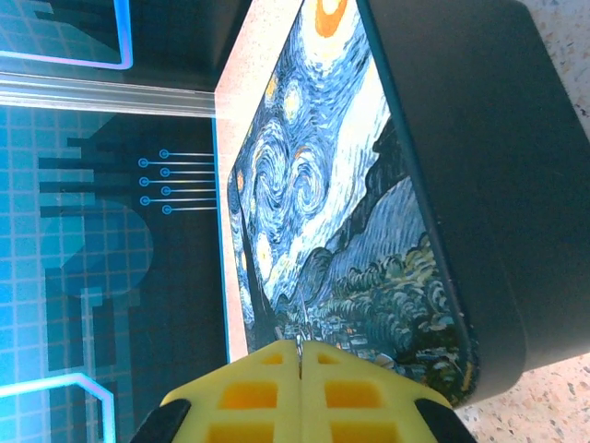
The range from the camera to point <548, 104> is 4.1 inches.
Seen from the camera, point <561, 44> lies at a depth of 4.7 inches.
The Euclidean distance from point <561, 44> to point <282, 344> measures 5.2 inches.
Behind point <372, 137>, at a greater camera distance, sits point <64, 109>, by 21.8 inches.
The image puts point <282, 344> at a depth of 3.4 inches.
